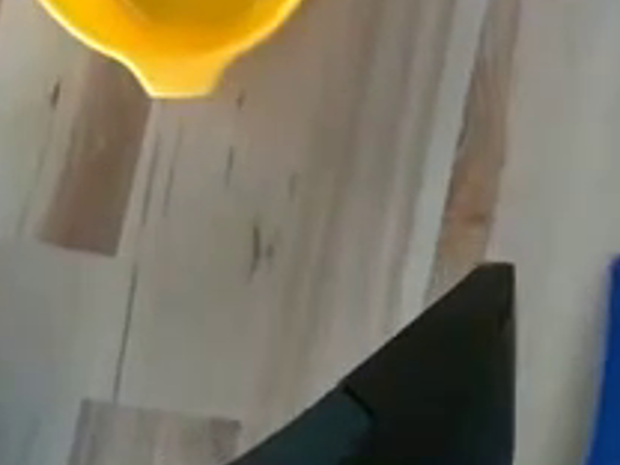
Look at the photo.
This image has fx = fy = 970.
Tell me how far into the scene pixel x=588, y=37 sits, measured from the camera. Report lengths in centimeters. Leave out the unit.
29
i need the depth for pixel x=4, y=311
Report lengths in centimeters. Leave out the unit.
29
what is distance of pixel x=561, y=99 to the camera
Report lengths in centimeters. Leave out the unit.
29
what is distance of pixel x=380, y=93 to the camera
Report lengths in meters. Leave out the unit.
0.29
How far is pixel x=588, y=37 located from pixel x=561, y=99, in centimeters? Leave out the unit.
2
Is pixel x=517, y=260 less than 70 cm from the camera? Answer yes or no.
Yes.
